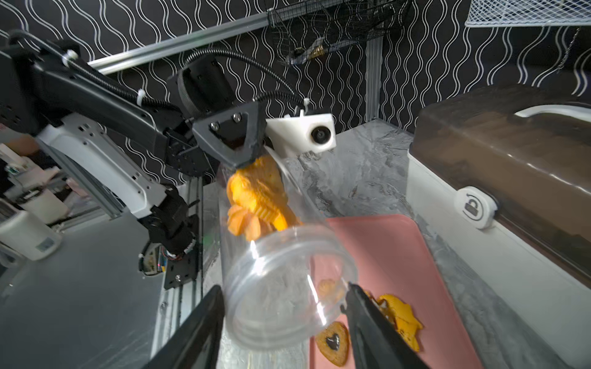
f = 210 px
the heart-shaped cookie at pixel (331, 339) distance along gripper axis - 11.8 cm
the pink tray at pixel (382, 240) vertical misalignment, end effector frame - 20.5 cm down
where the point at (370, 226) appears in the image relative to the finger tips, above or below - above
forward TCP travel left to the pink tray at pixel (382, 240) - 26.9 cm
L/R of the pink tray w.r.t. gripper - right
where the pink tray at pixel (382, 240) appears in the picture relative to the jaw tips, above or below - above
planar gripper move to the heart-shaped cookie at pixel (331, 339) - 6.6 cm right, 25.2 cm down
